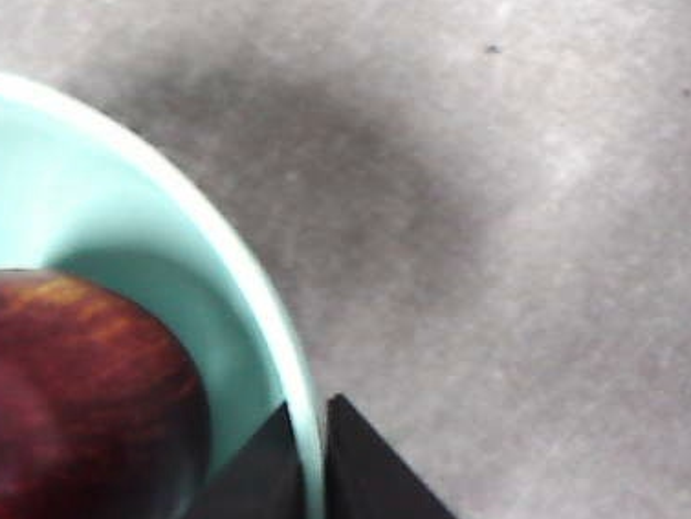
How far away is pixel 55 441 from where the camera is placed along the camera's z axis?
0.106 m

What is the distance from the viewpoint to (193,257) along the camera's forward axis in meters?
0.141

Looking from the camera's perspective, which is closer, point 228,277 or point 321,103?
point 228,277

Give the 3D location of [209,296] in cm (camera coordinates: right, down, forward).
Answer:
(-2.4, 0.7, 14.6)

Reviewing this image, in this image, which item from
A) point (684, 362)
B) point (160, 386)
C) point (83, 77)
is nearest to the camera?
point (160, 386)

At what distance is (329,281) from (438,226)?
0.024 metres

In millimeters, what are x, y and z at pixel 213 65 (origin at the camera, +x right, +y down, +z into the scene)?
(-27, -39, 164)

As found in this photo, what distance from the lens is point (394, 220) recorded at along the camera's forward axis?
6.19 inches

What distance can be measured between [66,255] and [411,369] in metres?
0.067

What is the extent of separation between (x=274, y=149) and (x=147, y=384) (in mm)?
58

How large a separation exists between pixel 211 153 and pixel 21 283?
5.5 centimetres

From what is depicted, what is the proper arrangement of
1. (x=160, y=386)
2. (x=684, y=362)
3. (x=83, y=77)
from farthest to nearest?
(x=83, y=77) → (x=684, y=362) → (x=160, y=386)

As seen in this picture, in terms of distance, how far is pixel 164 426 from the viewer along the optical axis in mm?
123

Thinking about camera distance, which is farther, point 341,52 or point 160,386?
point 341,52

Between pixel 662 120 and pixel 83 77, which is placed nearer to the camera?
pixel 662 120

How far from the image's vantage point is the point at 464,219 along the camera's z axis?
15.5cm

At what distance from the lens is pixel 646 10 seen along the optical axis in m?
0.148

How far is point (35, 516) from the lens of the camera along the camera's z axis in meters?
0.103

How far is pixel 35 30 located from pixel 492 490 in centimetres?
13.1

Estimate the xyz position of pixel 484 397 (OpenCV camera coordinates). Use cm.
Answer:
(2.5, 2.5, 15.4)

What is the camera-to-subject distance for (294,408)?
10.0 centimetres

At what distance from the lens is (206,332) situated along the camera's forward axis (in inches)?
5.83
